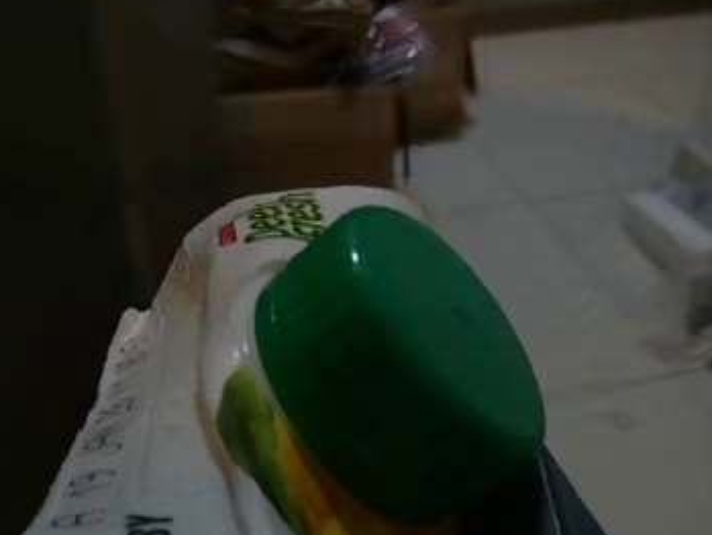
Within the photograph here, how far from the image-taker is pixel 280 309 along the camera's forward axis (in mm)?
74

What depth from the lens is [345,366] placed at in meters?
0.07

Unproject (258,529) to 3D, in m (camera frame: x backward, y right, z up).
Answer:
(-0.062, -0.008, -0.020)

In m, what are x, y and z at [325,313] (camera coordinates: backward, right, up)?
(-0.070, -0.003, -0.004)

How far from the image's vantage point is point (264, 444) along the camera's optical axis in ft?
0.22

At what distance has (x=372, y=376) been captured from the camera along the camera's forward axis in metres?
0.07

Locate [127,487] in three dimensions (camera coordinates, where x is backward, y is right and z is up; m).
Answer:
(-0.066, -0.018, -0.018)

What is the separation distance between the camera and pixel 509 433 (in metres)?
0.07

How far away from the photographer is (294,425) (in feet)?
0.22

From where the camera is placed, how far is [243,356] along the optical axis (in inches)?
2.88

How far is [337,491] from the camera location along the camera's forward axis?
0.07m

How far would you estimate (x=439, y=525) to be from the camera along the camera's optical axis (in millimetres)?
74

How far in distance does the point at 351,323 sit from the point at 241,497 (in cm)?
1.6
